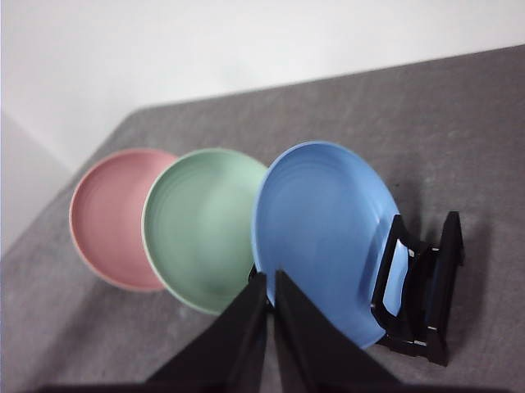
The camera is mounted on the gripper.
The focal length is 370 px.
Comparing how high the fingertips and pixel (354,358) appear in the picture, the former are higher.
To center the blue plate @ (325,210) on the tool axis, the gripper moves 5.2 cm to the right and 6.5 cm down.
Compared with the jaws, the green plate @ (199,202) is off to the left.
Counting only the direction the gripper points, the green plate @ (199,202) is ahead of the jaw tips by 31.3 cm.
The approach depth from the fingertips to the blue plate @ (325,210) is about 20.9 cm.
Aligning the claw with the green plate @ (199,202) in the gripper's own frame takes 8.5 cm to the left and 9.9 cm down.
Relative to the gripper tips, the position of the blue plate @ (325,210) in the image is higher.
